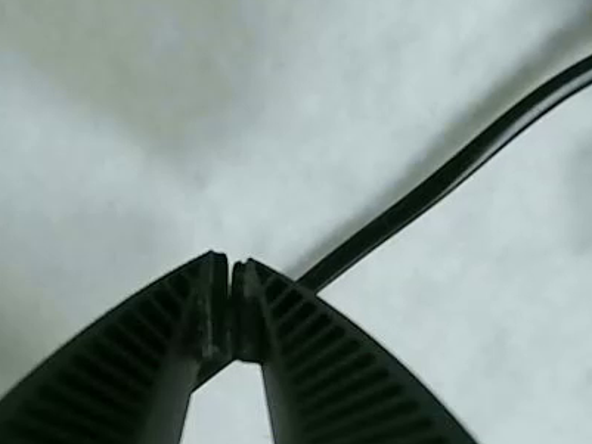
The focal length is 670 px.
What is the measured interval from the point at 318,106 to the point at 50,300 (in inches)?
3.25

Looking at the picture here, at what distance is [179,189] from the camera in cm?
14.6

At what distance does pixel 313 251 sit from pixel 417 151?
0.109 ft

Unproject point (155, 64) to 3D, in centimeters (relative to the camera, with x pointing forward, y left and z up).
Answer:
(13.1, 2.8, 3.2)

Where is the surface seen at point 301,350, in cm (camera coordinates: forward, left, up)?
(10.4, -0.1, -2.0)

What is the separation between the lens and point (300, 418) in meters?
0.091

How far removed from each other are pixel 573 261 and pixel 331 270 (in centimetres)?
5.4

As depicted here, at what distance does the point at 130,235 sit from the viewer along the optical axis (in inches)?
6.02

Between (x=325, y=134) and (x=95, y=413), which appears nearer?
(x=95, y=413)

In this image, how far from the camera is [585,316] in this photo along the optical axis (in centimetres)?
16.4

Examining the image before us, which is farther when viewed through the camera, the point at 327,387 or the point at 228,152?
the point at 228,152

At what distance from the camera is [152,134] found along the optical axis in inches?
5.48

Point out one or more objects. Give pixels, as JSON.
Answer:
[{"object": "black cable", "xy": [448, 182]}]

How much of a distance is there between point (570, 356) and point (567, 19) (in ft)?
0.276

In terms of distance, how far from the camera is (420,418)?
9.1 centimetres

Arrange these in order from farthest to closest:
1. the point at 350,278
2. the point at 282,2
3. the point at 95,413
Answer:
the point at 350,278, the point at 282,2, the point at 95,413

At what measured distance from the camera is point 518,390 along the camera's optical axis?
6.97 inches

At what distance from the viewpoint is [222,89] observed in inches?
5.27
